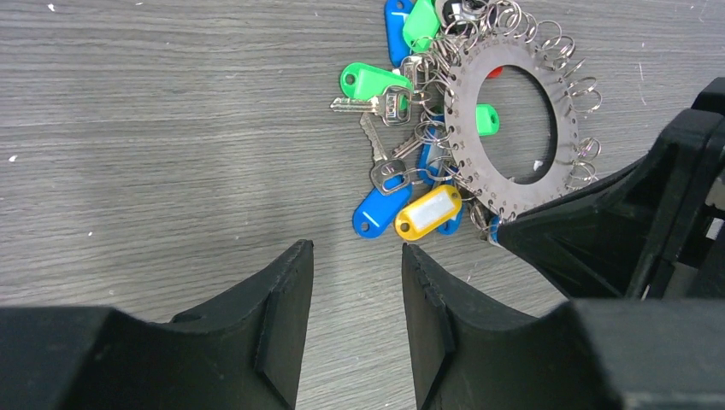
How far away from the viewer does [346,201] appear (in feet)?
0.738

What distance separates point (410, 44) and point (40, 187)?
213mm

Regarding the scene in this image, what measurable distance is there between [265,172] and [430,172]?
10.4 centimetres

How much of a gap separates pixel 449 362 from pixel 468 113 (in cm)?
20.1

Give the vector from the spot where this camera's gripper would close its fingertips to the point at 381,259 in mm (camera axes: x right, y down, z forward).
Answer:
(15, 15, 84)

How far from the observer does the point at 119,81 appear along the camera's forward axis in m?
0.181

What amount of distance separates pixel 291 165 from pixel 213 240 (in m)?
0.059

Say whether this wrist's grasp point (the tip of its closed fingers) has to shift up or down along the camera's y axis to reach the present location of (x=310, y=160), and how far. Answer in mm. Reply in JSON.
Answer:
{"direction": "up", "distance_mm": 46}

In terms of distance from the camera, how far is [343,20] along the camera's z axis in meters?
0.224

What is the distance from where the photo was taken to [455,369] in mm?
65

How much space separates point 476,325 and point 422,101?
20.2 centimetres

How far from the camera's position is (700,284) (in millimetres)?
127

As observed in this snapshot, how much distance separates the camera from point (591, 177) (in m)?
0.301

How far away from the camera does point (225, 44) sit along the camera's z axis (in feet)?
0.653

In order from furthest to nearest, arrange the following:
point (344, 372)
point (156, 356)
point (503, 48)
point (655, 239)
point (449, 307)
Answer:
point (503, 48)
point (344, 372)
point (655, 239)
point (449, 307)
point (156, 356)

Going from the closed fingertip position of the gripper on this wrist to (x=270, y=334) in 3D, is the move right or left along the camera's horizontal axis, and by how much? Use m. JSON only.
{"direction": "left", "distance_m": 0.017}

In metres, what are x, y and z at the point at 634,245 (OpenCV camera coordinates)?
(0.113, 0.016, 0.152)

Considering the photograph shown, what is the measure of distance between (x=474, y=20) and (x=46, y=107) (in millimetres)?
258

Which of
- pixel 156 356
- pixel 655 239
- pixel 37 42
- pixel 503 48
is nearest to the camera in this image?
pixel 156 356

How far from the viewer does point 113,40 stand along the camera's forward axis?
0.590ft

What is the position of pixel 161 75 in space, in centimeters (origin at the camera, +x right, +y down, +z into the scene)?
(-10.3, -6.8, 18.8)

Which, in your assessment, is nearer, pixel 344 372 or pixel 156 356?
pixel 156 356

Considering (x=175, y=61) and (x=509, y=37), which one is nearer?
(x=175, y=61)

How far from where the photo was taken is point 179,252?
191 millimetres

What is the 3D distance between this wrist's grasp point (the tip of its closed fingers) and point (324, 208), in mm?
75

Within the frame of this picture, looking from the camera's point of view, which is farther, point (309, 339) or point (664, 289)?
point (309, 339)

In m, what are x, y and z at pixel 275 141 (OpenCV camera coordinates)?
(-0.049, -0.037, 0.209)
